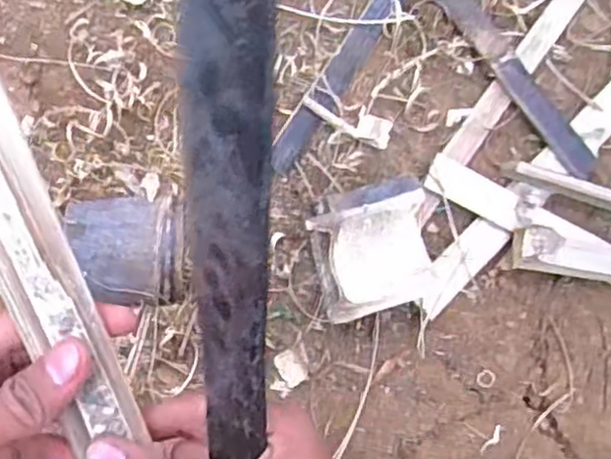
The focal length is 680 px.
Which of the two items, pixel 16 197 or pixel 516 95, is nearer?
pixel 16 197

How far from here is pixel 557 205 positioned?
1.950 feet

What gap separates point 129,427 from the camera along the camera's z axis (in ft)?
0.872

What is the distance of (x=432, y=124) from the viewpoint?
580 mm

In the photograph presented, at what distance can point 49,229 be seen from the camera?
0.233 meters

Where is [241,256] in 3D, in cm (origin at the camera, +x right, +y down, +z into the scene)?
(-2.3, 1.0, 24.6)

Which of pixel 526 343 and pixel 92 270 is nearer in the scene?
pixel 92 270

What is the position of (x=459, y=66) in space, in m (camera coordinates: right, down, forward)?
(0.129, -0.137, 0.602)

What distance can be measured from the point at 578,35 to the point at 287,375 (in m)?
0.391

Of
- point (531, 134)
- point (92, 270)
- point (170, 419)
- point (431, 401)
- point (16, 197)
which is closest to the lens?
point (16, 197)

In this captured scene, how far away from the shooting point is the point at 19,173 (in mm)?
225

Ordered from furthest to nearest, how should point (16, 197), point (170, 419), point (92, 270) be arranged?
point (92, 270) → point (170, 419) → point (16, 197)

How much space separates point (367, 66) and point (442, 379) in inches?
10.34

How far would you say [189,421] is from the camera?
284mm

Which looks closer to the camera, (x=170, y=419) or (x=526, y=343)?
(x=170, y=419)

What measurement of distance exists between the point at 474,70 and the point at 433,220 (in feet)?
0.441

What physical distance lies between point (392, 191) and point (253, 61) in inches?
10.57

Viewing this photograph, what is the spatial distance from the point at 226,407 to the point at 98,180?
29.4 cm

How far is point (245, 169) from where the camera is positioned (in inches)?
9.20

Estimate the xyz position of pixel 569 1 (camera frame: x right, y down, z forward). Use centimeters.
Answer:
(22.7, -19.7, 63.0)

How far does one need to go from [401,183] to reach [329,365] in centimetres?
15.7

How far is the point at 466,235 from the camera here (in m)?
0.570

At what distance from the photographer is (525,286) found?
57.8 cm
